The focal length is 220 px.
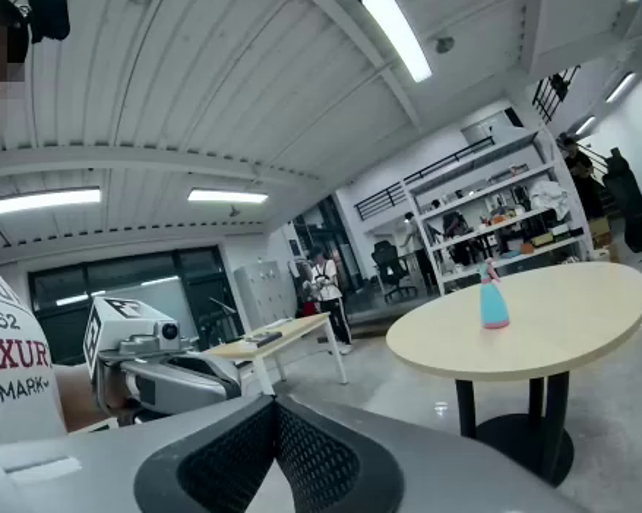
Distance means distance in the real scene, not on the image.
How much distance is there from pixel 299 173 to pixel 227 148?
58.10 inches

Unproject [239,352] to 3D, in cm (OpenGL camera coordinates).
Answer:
(-55.3, -66.8, -136.1)

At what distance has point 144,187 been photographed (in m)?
2.198

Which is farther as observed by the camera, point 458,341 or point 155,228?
point 155,228

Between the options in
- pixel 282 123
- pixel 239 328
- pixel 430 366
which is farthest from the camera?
pixel 239 328

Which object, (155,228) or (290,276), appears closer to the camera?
(155,228)

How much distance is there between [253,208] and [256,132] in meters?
2.031

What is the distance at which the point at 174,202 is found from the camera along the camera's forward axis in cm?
282.4

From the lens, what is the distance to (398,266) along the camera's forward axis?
433.9 cm

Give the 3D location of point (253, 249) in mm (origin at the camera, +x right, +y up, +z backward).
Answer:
(-1516, 184, -4875)

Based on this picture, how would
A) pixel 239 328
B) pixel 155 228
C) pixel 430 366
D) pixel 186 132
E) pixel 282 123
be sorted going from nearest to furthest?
pixel 430 366 → pixel 186 132 → pixel 282 123 → pixel 155 228 → pixel 239 328

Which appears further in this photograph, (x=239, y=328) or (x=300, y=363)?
(x=239, y=328)

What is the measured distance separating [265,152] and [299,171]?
2.982ft

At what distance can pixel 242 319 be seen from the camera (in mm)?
4192

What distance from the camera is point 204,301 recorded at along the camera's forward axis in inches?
151.92

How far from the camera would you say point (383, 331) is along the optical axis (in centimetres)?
331.2

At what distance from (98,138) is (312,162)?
2.860 meters

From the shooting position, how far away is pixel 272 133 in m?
2.473

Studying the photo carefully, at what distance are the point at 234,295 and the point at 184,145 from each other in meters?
3.070

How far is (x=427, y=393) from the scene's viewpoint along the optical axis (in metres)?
1.523

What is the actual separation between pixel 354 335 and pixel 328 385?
160.3cm

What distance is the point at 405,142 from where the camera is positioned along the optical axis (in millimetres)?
3290

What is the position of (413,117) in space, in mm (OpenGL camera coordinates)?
(1274, 1851, -2751)
